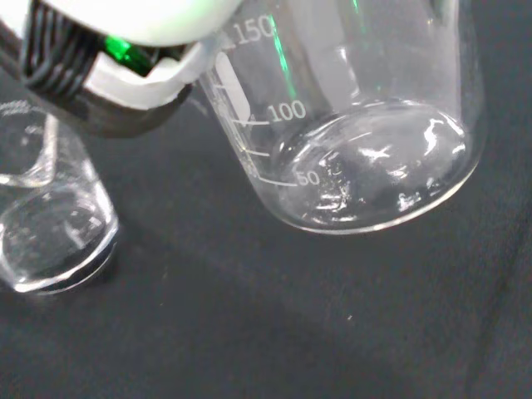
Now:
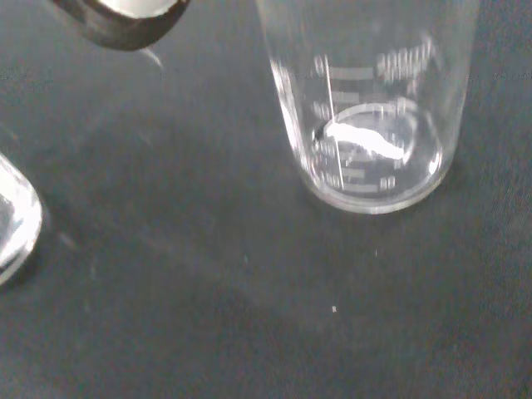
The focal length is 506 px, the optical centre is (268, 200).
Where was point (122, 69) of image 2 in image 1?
[174, 112]
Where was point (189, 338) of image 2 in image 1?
[246, 332]
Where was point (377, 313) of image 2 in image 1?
[382, 323]
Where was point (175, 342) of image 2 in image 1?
[236, 334]
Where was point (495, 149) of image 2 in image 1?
[461, 213]
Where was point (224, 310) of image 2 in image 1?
[272, 314]
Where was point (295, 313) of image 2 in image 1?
[324, 319]
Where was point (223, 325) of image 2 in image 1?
[271, 324]
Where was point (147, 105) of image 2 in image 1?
[199, 146]
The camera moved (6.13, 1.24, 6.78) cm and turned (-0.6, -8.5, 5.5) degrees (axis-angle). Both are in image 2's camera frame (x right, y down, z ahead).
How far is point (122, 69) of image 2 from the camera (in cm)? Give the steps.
Same point in image 1: (174, 112)
Lens distortion: small
Corrected for the turn = (174, 112) rotated by (0.6, 8.5, -5.5) degrees = (242, 114)
Disparity in x = 242 - 122 = 120 px
Pixels from centre = 242 - 268 = -26 px
Depth = (focal length × move right - pixels from centre × move ahead) / disparity = (506 × 6.13 - (-26) × 6.78) / 120 = (3101.78 - (-176.28)) / 120 = 3278.06 / 120 = 27.3 cm
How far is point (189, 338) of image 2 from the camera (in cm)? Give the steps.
Same point in image 1: (246, 332)
Lens distortion: small
Corrected for the turn = (246, 332) rotated by (0.6, 8.5, -5.5) degrees = (334, 325)
Disparity in x = 334 - 189 = 145 px
Pixels from centre = 334 - 268 = 66 px
Depth = (focal length × move right - pixels from centre × move ahead) / disparity = (506 × 6.13 - 66 × 6.78) / 145 = (3101.78 - 447.48) / 145 = 2654.3 / 145 = 18.3 cm
